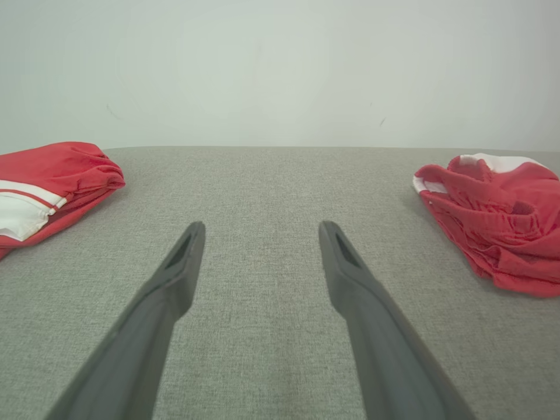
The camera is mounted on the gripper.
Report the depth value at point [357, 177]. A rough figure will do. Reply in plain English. I'd estimate 37 centimeters.
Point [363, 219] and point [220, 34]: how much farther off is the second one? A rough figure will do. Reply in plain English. Estimated 25 centimeters.
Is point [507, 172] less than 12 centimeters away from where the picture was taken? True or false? False
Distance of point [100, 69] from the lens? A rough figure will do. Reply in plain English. About 55 centimeters.
